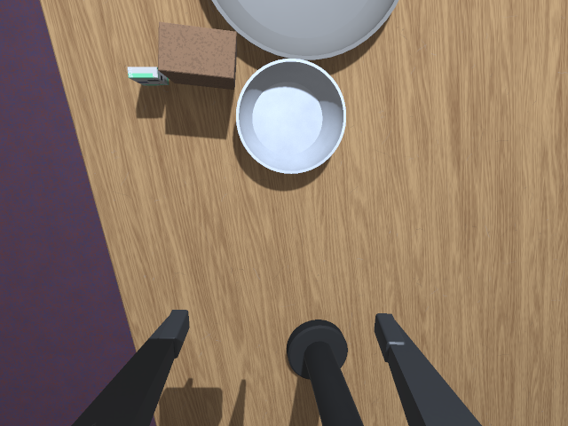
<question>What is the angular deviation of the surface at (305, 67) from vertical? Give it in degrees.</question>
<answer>20°</answer>
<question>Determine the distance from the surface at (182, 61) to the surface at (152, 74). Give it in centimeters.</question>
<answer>5.0 cm</answer>
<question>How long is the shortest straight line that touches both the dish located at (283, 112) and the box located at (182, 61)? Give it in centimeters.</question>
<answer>1.0 cm</answer>
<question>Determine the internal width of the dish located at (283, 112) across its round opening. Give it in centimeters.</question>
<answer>12.6 cm</answer>
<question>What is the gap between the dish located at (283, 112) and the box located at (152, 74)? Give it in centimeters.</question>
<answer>8.6 cm</answer>
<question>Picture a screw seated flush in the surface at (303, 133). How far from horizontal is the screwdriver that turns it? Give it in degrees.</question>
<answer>90°</answer>
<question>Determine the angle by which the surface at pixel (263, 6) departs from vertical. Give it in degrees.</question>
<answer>90°</answer>
